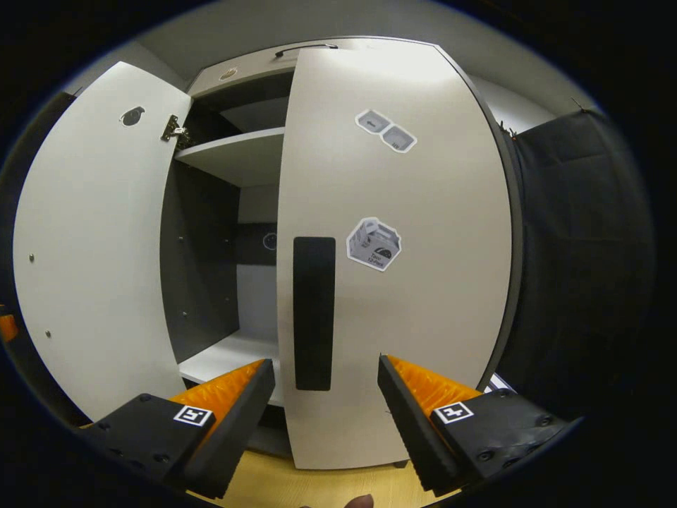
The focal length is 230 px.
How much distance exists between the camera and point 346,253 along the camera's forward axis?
7.28 inches

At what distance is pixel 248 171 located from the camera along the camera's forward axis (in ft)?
1.23

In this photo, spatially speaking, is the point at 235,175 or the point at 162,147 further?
the point at 235,175

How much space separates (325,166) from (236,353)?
386 millimetres

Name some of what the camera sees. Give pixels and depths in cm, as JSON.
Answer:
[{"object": "dark side wall", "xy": [199, 262], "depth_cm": 36.6}]

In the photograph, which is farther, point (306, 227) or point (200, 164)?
point (200, 164)

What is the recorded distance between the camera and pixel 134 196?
0.660ft

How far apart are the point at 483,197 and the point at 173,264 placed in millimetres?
426

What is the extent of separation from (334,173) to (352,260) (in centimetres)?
8.6

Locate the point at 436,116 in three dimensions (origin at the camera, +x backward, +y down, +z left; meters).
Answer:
(-0.177, -0.160, -0.103)

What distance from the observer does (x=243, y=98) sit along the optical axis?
0.29 metres

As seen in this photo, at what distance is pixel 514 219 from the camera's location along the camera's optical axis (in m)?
0.18

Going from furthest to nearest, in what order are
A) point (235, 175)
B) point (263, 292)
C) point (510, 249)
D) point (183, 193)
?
point (263, 292)
point (235, 175)
point (183, 193)
point (510, 249)

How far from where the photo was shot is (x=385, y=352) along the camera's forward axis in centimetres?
18.5

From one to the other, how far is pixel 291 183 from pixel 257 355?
345mm

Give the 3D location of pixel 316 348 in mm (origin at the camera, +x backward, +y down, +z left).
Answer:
(-167, 86, 16)

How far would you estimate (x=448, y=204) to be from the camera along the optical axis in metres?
0.18

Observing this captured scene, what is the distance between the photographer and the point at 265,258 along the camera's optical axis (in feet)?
1.51
